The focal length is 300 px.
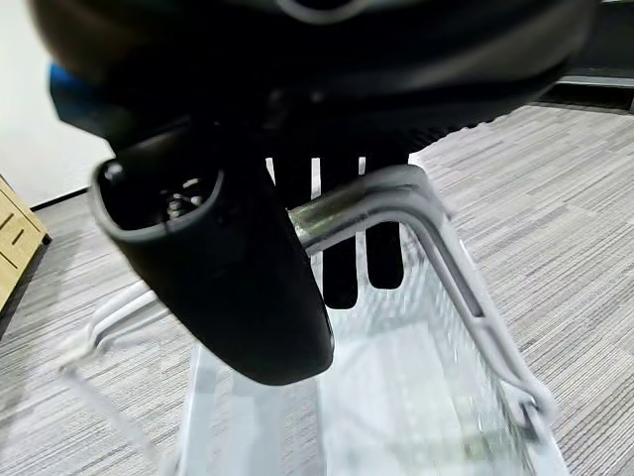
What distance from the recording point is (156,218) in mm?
59

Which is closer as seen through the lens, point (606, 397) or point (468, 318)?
point (468, 318)

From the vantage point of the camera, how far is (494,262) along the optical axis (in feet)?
3.000

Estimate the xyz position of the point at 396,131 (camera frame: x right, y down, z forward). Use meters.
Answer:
(0.018, -0.026, 0.066)

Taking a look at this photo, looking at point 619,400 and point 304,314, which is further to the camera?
point 619,400

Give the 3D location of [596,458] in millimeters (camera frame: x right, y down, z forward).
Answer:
(483, 364, 503)

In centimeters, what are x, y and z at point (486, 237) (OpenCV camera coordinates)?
(57.7, -3.6, 101.8)

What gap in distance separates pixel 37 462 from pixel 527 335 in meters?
1.317

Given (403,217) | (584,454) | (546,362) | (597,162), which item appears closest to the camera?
(403,217)

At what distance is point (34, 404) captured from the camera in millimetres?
973

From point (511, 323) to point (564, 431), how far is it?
24.7 centimetres

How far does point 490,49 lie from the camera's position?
5.4 cm

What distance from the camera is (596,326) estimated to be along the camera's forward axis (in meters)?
0.679

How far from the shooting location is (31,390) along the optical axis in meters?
1.038

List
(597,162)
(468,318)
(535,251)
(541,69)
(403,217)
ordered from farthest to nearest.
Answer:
(597,162)
(535,251)
(468,318)
(403,217)
(541,69)

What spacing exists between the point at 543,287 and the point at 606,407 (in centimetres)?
31.8

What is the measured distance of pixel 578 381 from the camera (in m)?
0.606

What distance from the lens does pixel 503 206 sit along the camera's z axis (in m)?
1.130

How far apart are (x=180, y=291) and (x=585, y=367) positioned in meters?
0.848

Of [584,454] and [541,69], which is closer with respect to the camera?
[541,69]

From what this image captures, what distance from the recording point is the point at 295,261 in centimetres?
7.1

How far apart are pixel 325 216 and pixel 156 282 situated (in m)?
0.051

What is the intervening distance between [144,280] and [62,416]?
1227mm
